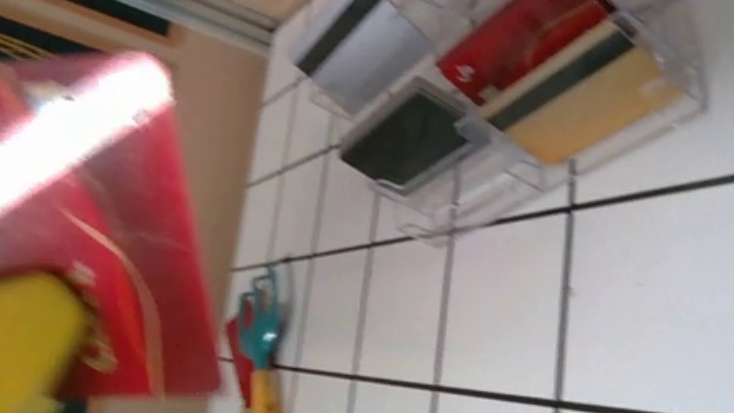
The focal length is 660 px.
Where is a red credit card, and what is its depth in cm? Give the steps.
Location: (560, 4)
Endpoints: (501, 8), (544, 59)
Span in the image = √((544 - 501)² + (59 - 8)²) = 67 px
True span ≈ 3.1 cm
Distance from the camera = focal length × true span / span in the image = 660 × 3.1 / 67 = 30.5 cm
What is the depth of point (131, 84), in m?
0.14
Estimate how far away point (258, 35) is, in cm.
86.1
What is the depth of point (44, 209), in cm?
15.1
